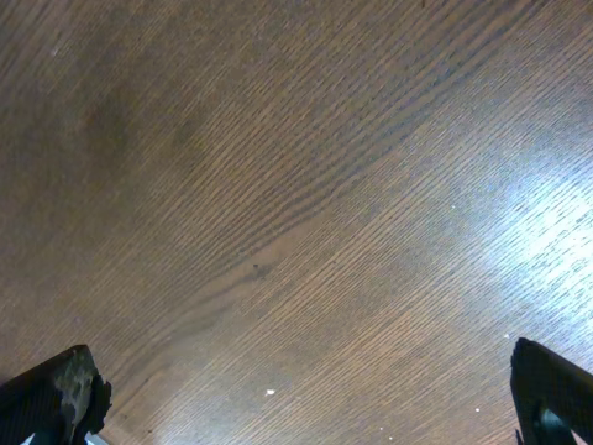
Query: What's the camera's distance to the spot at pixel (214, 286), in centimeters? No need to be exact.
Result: Roughly 24 cm.
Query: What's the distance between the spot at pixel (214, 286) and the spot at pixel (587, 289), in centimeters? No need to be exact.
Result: Roughly 22 cm.
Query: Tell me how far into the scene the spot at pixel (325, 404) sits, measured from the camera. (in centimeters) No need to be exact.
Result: Roughly 26 cm.
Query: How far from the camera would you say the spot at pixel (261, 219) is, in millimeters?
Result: Roughly 232 mm.
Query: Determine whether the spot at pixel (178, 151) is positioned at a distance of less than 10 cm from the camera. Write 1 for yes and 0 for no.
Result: 0
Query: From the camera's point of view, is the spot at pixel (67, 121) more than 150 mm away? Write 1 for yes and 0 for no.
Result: 1
